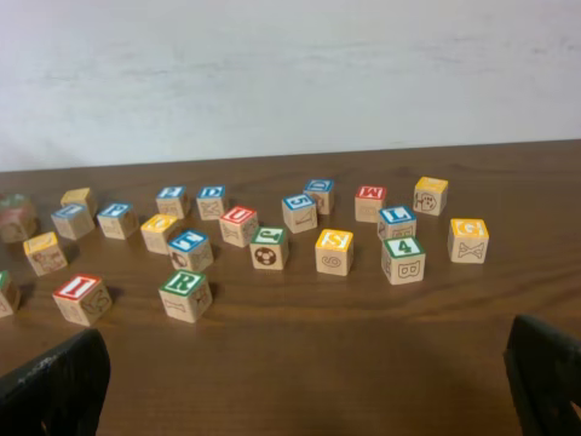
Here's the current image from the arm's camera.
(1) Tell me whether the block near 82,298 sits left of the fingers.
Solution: Yep.
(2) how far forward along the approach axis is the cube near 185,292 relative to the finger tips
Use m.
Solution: 0.193 metres.
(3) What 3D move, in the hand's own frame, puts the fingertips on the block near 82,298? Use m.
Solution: Left 0.182 metres / down 0.128 metres / forward 0.196 metres.
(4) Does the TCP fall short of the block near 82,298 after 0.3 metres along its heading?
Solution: Nope.
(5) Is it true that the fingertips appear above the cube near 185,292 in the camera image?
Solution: Nope.
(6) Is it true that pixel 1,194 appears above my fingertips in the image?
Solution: Yep.
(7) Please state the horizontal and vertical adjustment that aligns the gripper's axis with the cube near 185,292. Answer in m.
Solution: Left 0.093 metres / down 0.118 metres.
